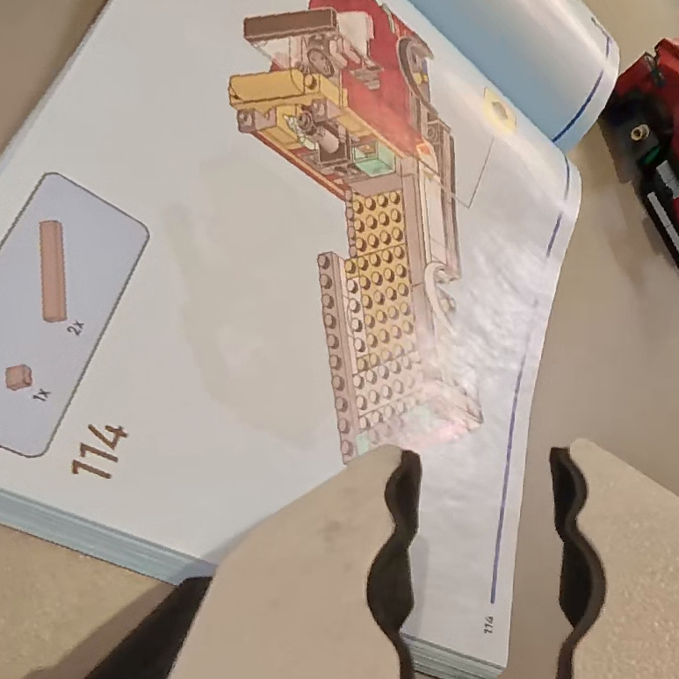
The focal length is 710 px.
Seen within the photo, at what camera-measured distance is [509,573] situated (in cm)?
16.4

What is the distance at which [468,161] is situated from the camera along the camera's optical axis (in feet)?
0.702

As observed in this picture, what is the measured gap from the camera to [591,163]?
0.970ft

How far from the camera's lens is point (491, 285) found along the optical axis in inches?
8.09

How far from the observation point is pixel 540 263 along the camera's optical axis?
217mm

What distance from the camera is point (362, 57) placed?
0.675ft

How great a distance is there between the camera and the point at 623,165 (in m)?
0.313

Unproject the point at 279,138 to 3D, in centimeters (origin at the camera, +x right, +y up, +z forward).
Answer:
(-1.0, 4.4, 18.6)

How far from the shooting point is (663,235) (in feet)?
1.014

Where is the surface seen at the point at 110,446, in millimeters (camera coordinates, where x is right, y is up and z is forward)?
(-37, -20, 133)

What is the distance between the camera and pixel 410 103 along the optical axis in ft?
0.688
